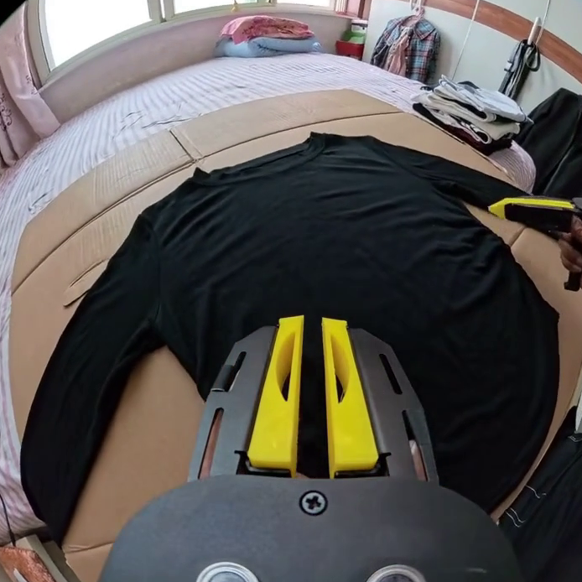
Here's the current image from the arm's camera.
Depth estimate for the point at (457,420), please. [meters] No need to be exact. Approximately 0.21 m.
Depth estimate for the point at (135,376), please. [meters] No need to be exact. Approximately 0.25 m.
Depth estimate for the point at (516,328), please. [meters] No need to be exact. Approximately 0.27 m.
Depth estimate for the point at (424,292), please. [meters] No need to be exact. Approximately 0.30 m.
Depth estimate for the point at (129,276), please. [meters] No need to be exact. Approximately 0.33 m.
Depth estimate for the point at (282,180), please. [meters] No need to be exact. Approximately 0.42 m.
